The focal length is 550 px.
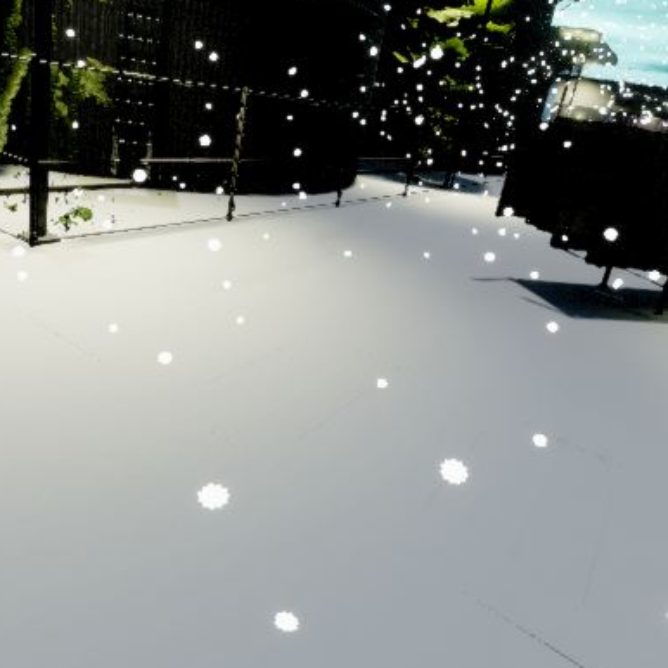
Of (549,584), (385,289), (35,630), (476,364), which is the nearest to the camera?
(35,630)

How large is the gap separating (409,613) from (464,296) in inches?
310

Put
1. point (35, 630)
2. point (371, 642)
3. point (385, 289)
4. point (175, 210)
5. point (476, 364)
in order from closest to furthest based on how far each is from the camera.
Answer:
1. point (35, 630)
2. point (371, 642)
3. point (476, 364)
4. point (385, 289)
5. point (175, 210)

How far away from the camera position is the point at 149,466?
16.9 ft

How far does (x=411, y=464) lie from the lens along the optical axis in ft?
19.6

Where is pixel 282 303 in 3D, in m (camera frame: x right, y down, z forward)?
(-0.87, -0.55, 9.29)

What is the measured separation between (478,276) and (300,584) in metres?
9.89

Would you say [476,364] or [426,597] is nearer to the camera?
[426,597]

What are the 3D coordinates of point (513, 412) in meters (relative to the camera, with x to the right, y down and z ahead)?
(2.27, 0.95, 7.38)

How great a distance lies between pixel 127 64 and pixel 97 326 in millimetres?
9166

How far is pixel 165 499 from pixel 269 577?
3.71ft

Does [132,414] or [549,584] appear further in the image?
[132,414]

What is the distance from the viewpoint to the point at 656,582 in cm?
515

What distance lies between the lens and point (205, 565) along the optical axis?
435 centimetres

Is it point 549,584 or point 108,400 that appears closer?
point 549,584

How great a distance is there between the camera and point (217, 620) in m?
3.99

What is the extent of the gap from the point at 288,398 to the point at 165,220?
7.25 metres

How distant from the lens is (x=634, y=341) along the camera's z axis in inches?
424

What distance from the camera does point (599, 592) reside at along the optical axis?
4.92m

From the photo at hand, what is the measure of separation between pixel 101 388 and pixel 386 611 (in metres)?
3.70

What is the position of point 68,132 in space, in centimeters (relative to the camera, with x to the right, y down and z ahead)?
(-692, -526, 1355)

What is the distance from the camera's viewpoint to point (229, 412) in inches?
242

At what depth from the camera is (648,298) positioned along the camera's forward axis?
13844 millimetres
